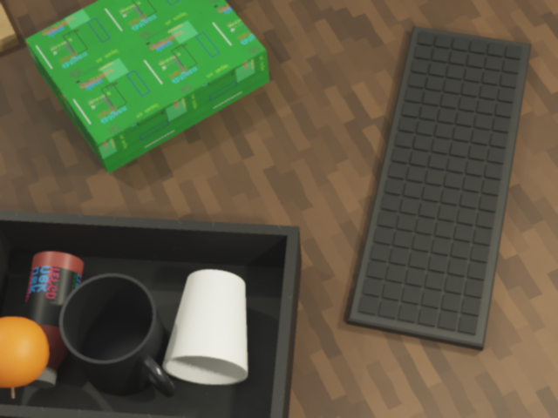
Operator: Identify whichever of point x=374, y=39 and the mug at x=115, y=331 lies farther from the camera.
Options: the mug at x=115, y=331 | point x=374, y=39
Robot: point x=374, y=39
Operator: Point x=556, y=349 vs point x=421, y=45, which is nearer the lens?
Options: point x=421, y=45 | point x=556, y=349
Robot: point x=556, y=349
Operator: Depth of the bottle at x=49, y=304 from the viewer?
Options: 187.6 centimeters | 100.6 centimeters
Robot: 100.6 centimeters
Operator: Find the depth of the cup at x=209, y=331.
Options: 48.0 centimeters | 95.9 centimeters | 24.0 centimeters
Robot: 95.9 centimeters
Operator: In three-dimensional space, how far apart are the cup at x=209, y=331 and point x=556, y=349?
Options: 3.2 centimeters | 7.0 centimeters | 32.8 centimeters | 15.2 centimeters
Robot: 32.8 centimeters
